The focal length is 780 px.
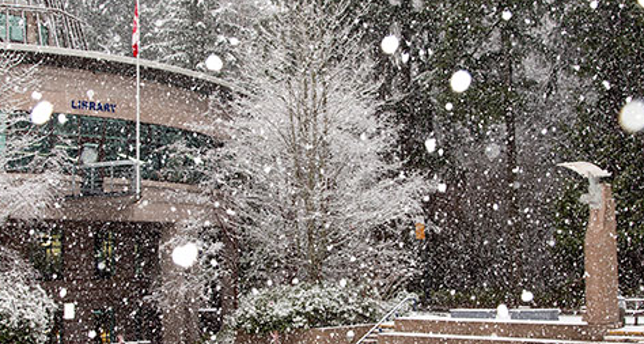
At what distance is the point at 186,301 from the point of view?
28.7m

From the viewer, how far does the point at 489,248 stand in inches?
1509

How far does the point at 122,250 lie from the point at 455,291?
14.1 meters

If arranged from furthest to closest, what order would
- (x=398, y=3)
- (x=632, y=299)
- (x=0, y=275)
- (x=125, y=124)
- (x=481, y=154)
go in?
(x=481, y=154) > (x=398, y=3) > (x=125, y=124) > (x=632, y=299) > (x=0, y=275)

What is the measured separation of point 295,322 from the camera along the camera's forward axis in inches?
865

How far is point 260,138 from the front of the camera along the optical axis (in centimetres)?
2587

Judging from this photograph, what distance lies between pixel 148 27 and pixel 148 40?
30.1 inches

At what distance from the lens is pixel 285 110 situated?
25.6 metres

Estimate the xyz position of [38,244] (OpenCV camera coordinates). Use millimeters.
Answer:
(-10155, 2587, 28120)

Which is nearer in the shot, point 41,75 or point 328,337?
point 328,337

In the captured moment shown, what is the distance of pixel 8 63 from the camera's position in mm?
21583

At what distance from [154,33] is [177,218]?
74.1 feet

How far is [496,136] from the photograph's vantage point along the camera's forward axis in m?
41.3

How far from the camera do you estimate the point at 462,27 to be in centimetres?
3005

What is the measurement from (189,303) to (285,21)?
10838 mm

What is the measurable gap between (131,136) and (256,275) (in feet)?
22.2

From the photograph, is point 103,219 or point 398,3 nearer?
point 103,219

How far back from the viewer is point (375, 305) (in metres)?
24.0

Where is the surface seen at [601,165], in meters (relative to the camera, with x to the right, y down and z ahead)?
(10.65, -0.26, 29.56)

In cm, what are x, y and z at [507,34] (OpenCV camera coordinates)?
(728, -538, 3058)

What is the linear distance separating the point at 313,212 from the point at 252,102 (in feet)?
15.7

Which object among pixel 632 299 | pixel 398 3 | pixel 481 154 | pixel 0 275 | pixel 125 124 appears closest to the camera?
pixel 0 275

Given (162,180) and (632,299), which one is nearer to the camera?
(632,299)
